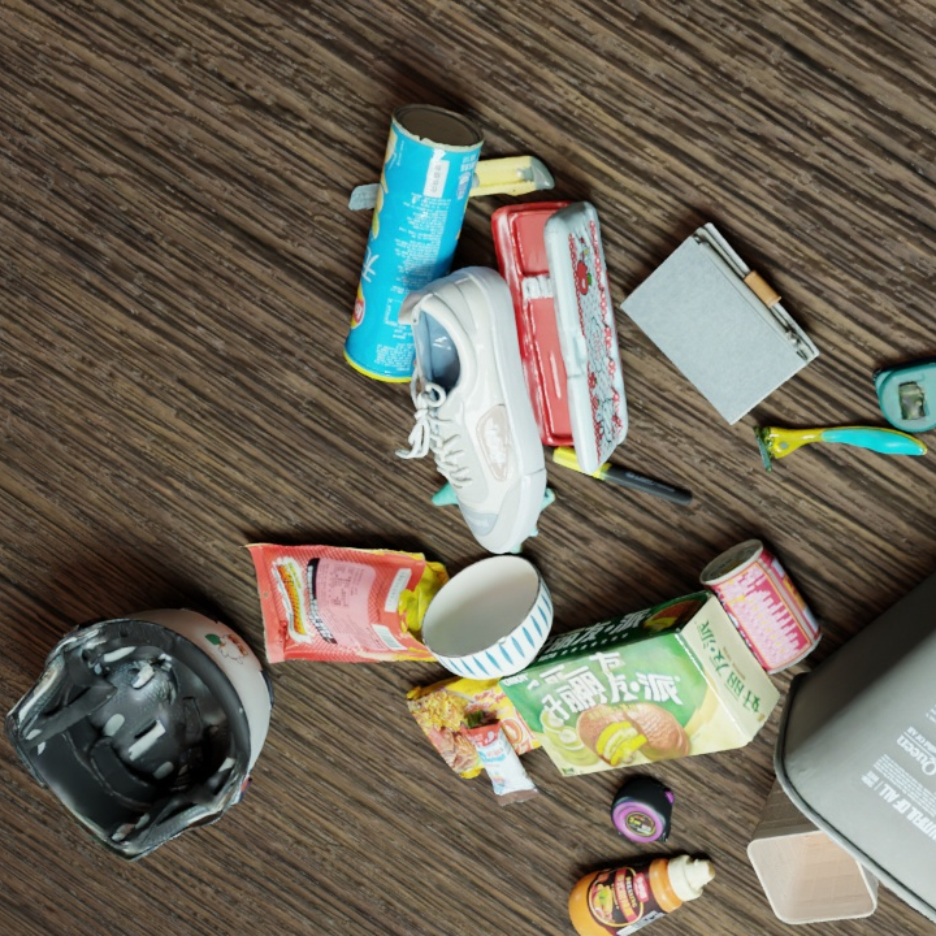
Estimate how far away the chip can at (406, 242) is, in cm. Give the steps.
Edges: (436, 105), (364, 375)
Physical size parallel to the image plane ≈ 21.9 cm
Apparent size = √((436 - 364)² + (375 - 105)²) = 279 px
Focal length ≈ 1190 px
Distance = focal length · physical size / apparent size = 1190 · 21.9 / 279 = 93.4 cm
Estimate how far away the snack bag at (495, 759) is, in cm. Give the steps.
Edges: (482, 725), (522, 801)
Physical size parallel to the image plane ≈ 8.0 cm
Apparent size = √((522 - 482)² + (801 - 725)²) = 86 px
Distance = focal length · physical size / apparent size = 1190 · 8.0 / 86 = 110.7 cm
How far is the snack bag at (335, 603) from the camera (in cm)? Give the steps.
Edges: (257, 579), (448, 579)
Physical size parallel to the image plane ≈ 18.0 cm
Apparent size = 448 - 257 = 191 px
Distance = focal length · physical size / apparent size = 1190 · 18.0 / 191 = 112.1 cm
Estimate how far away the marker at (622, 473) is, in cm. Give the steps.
Edges: (552, 451), (693, 502)
Physical size parallel to the image plane ≈ 12.5 cm
Apparent size = √((693 - 552)² + (502 - 451)²) = 150 px
Distance = focal length · physical size / apparent size = 1190 · 12.5 / 150 = 99.2 cm
